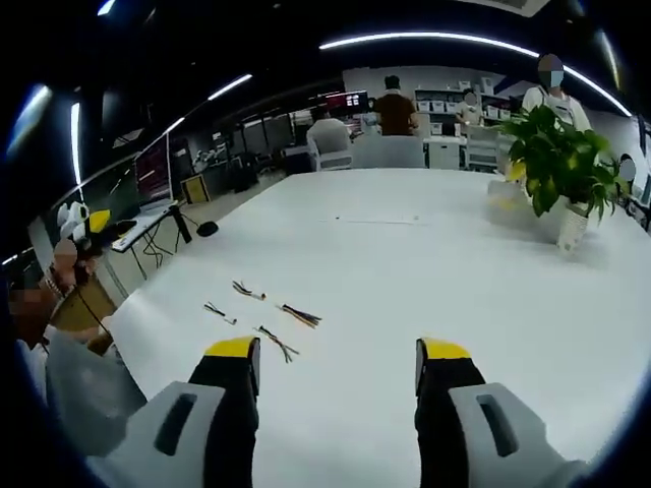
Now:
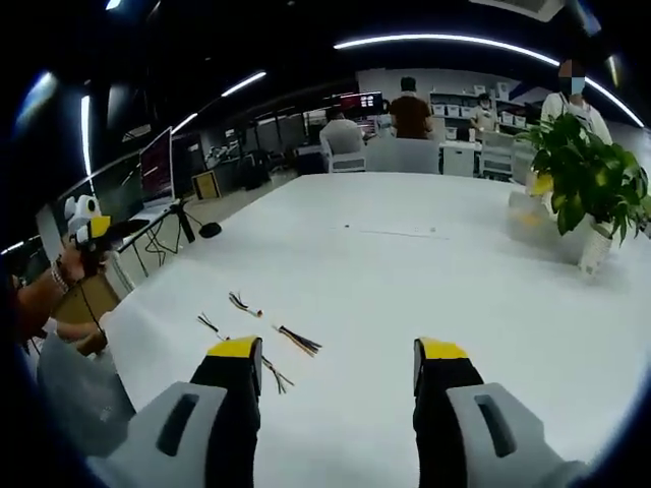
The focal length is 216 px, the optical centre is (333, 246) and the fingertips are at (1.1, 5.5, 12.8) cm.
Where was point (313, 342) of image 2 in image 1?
[314, 316]
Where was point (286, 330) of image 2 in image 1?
[289, 307]
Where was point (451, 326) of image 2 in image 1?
[438, 310]
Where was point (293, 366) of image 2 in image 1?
[297, 338]
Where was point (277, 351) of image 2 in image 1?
[281, 327]
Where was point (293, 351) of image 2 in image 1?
[296, 326]
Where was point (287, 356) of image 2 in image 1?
[291, 330]
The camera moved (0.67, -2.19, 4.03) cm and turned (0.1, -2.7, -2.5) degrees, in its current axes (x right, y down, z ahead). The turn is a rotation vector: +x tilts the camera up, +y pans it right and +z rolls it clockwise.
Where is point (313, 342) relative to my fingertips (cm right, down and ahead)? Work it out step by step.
Same point in image 1: (314, 316)
Lens distortion: too large to triangulate
Estimated depth ≈ 26.3 cm
Right of the camera ≈ -2.6 cm
Down from the camera ≈ 12.5 cm
From the fingertips = (right, down, depth) − fingertips = (-2.6, 12.5, 26.3) − (1.1, 5.5, 12.8) = (-3.7, 7.0, 13.5) cm
Would closing now pinch that exact spot? no
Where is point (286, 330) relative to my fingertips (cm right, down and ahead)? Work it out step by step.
Same point in image 1: (289, 307)
Lens distortion: too large to triangulate
Estimated depth ≈ 28.4 cm
Right of the camera ≈ -6.6 cm
Down from the camera ≈ 11.8 cm
From the fingertips = (right, down, depth) − fingertips = (-6.6, 11.8, 28.4) − (1.1, 5.5, 12.8) = (-7.7, 6.3, 15.6) cm
Would closing now pinch that exact spot? no
